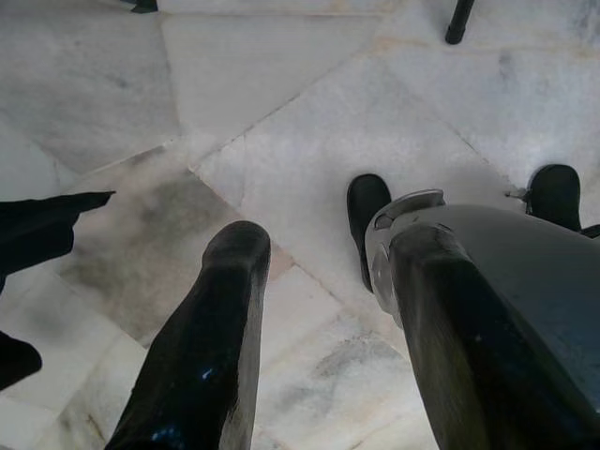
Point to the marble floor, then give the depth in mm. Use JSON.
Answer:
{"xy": [281, 122], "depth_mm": 572}

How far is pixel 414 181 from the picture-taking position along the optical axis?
22.58 inches

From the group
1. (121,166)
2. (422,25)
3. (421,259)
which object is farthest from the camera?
(121,166)

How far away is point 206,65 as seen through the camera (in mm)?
564

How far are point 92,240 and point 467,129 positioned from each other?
2.044 ft

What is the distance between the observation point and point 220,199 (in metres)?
0.600

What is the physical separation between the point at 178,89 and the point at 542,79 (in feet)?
1.757

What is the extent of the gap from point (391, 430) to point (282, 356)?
230mm

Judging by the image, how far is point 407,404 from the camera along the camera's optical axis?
2.100 feet

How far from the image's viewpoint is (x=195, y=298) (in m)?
0.067

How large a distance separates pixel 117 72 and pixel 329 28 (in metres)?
0.329

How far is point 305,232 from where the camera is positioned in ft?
1.963

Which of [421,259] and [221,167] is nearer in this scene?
[421,259]

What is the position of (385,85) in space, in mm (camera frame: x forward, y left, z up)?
(552, -125, 211)

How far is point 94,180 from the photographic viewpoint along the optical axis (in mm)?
611

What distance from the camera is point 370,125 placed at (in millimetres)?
563

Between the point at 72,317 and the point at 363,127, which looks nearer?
the point at 363,127

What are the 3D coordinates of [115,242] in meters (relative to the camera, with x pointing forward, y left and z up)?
(0.626, 0.308, -0.021)
